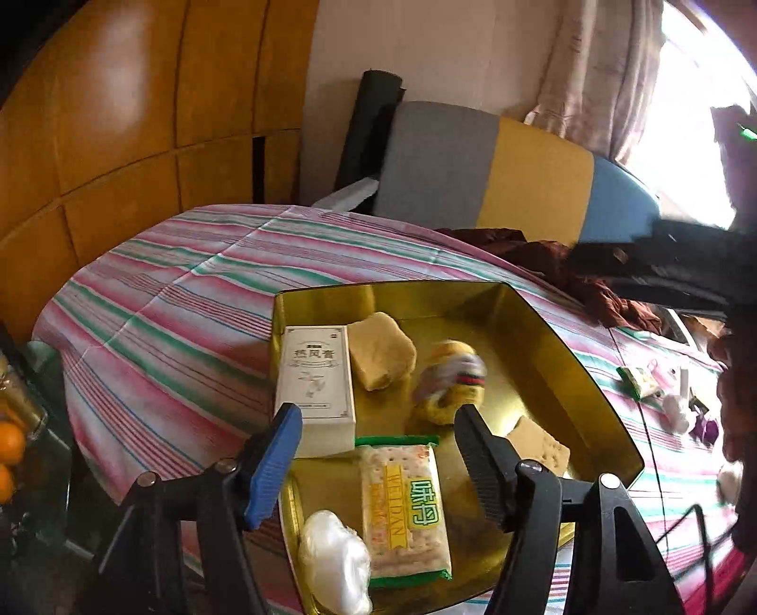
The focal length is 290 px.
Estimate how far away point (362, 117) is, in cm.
91.0
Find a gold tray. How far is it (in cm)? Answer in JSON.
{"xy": [568, 359], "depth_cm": 24.9}
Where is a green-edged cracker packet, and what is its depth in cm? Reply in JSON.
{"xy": [407, 506], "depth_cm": 15.6}
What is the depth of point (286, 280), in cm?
37.4
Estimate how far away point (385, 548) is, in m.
0.136
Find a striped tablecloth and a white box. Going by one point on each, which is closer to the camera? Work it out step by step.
Striped tablecloth: at (189, 303), depth ≈ 32.0 cm
White box: at (317, 378), depth ≈ 19.4 cm
Compare the depths: 19.4 < 32.0
Answer: white box
